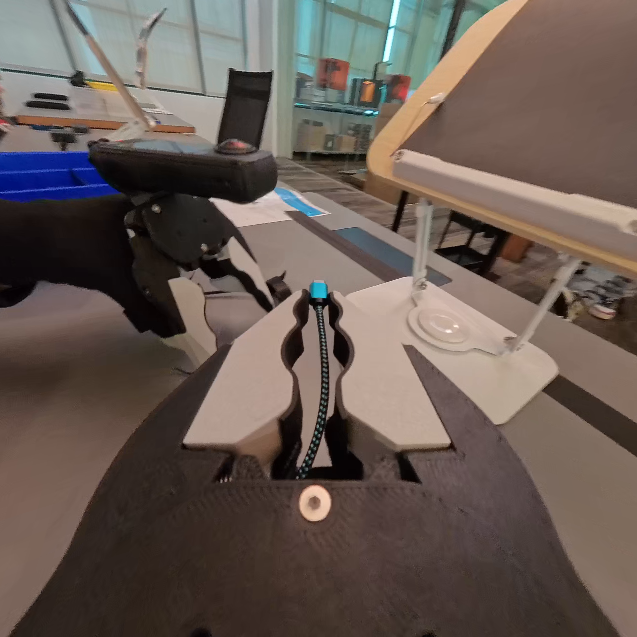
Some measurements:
**depth from camera for the point at [363, 426]**
6.8cm

**How far from the point at [568, 423] is the point at [53, 32]?**
549.3cm

**How far from the camera would you say the point at [14, 248] is?**
18.7cm

**What's the depth to the point at [568, 423]?**
25.3cm

**Give me the depth of the point at [420, 635].**
3.6cm

